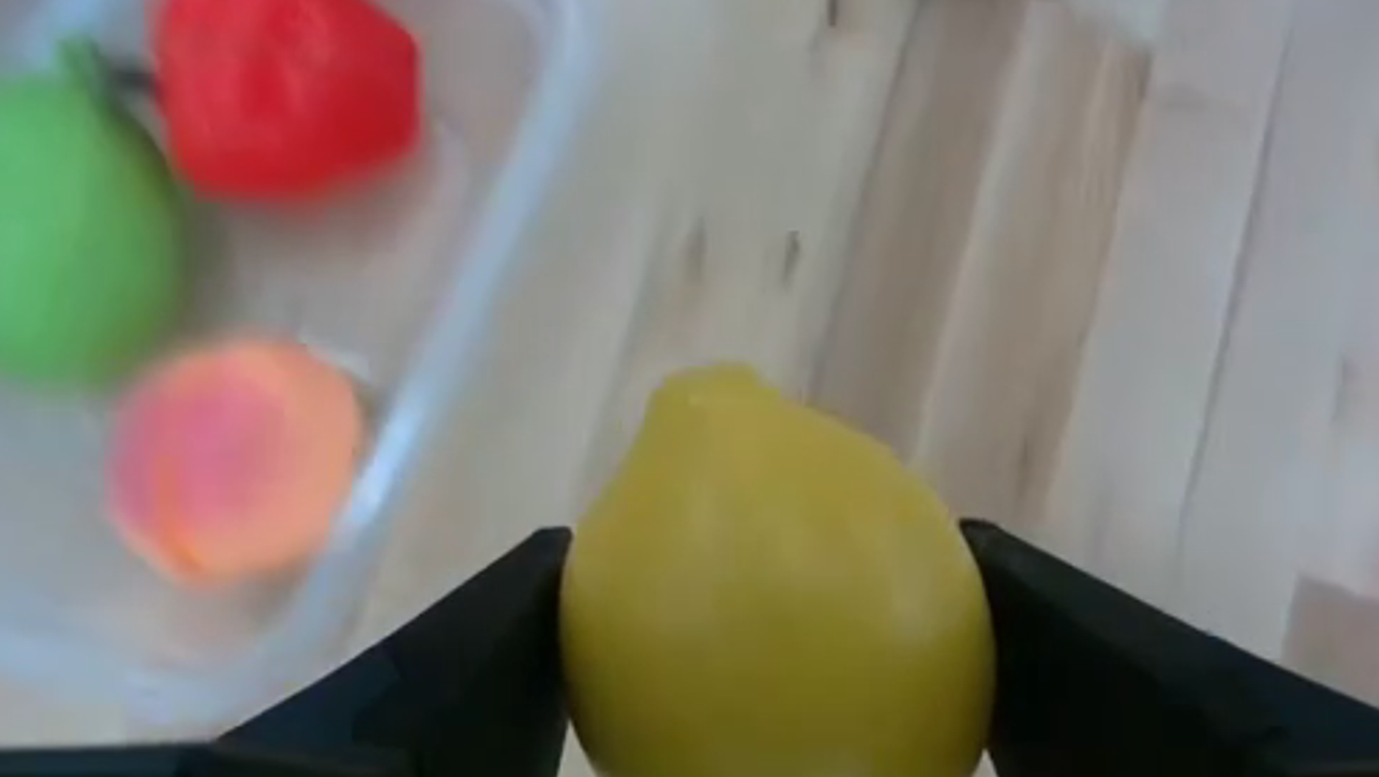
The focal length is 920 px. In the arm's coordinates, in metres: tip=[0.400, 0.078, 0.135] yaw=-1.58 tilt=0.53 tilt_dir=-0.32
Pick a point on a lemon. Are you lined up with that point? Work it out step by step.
Lemon: pixel (772, 632)
Spot straight below the gripper: (759, 568)
Offset right in the image ≈ -0.007 m
Offset up in the image ≈ -0.005 m
Image right, in the arm's axes = (cos(yaw), sin(yaw)) = (cos(-1.58), sin(-1.58)) = (-0.009, -1.000)
Image up, in the arm's axes = (-sin(yaw), cos(yaw)) = (1.000, -0.009)
Move = offset right * image right + offset up * image up = -0.007 * (-0.009, -1.000) + (-0.005) * (1.000, -0.009) = (-0.005, 0.007) m
New position = tip + move = (0.400, 0.078) + (-0.005, 0.007) = (0.395, 0.085) m
Length of the move = sqrt((-0.005)^2 + 0.007^2) = 0.009 m
Lined up (within 0.02 m)? 0.009 < 0.02, so yes
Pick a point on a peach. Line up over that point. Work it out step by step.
Peach: pixel (234, 457)
Spot straight below the gripper: (759, 568)
Offset right in the image ≈ -0.086 m
Offset up in the image ≈ 0.021 m
Image right, in the arm's axes = (cos(yaw), sin(yaw)) = (cos(-1.58), sin(-1.58)) = (-0.009, -1.000)
Image up, in the arm's axes = (-sin(yaw), cos(yaw)) = (1.000, -0.009)
Move = offset right * image right + offset up * image up = -0.086 * (-0.009, -1.000) + 0.021 * (1.000, -0.009) = (0.022, 0.086) m
New position = tip + move = (0.400, 0.078) + (0.022, 0.086) = (0.422, 0.164) m
Length of the move = sqrt(0.022^2 + 0.086^2) = 0.089 m
Lined up already (within 0.02 m)? 0.089 >= 0.02, so no
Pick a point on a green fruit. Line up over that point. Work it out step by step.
Green fruit: pixel (43, 220)
Spot straight below the gripper: (759, 568)
Offset right in the image ≈ -0.125 m
Offset up in the image ≈ 0.068 m
Image right, in the arm's axes = (cos(yaw), sin(yaw)) = (cos(-1.58), sin(-1.58)) = (-0.009, -1.000)
Image up, in the arm's axes = (-sin(yaw), cos(yaw)) = (1.000, -0.009)
Move = offset right * image right + offset up * image up = -0.125 * (-0.009, -1.000) + 0.068 * (1.000, -0.009) = (0.069, 0.124) m
New position = tip + move = (0.400, 0.078) + (0.069, 0.124) = (0.469, 0.202) m
Length of the move = sqrt(0.069^2 + 0.124^2) = 0.142 m
Lined up already (within 0.02 m)? 0.142 >= 0.02, so no
